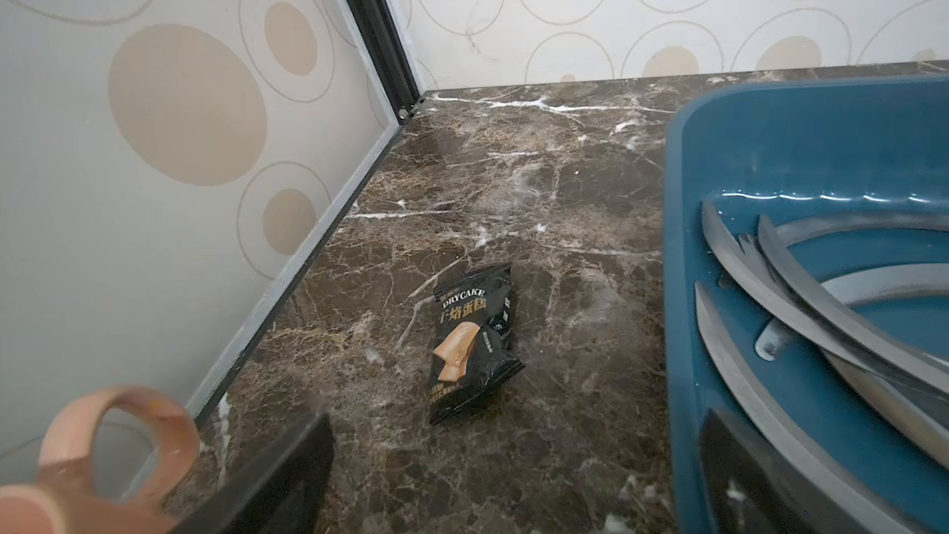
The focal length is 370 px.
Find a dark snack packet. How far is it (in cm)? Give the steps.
Location: (474, 364)
Edges: (461, 280), (478, 403)
Span in the image = √((478 − 461)² + (403 − 280)²) = 124 px
Physical span ≈ 6.5 cm
Depth = focal length × physical span / span in the image = 370 × 6.5 / 124 = 19.4 cm
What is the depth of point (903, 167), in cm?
21.1
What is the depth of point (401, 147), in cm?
37.4
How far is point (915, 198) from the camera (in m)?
0.215
